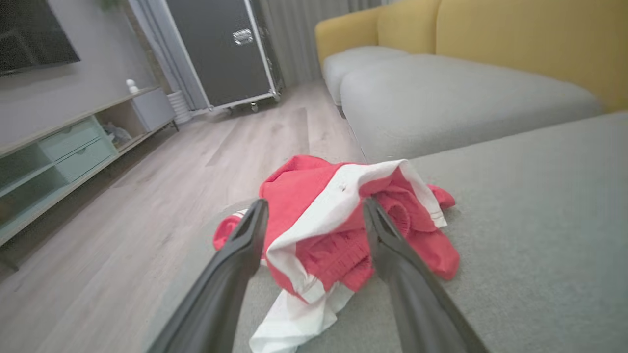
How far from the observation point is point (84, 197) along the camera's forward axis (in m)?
1.681

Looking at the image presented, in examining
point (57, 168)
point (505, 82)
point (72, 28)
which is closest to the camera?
point (505, 82)

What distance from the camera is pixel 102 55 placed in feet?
7.214

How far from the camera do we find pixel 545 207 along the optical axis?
264 millimetres

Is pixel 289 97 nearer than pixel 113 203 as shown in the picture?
No

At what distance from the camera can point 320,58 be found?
8.593 feet

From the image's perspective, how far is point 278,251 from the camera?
195 mm

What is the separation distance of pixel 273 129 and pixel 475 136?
1609 millimetres

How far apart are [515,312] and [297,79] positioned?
3663 millimetres

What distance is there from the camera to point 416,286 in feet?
0.215

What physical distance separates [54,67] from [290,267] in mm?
2658

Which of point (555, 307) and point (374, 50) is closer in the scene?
point (555, 307)

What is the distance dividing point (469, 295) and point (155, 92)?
2910 mm

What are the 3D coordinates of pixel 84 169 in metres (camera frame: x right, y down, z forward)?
(-1.532, -0.117, 1.533)

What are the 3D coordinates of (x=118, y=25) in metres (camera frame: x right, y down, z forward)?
(-2.119, -1.755, 2.456)

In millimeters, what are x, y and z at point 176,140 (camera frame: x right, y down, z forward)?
(-1371, -468, 2359)

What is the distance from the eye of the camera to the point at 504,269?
22.1cm

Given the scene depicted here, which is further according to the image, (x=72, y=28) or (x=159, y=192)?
(x=72, y=28)

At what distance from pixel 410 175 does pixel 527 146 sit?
0.947ft

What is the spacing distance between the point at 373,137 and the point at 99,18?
3095 millimetres

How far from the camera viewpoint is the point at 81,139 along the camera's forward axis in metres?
1.539

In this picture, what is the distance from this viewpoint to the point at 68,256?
3.633 ft

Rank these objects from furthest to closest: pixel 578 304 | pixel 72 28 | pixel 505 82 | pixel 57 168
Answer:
pixel 72 28 → pixel 57 168 → pixel 505 82 → pixel 578 304
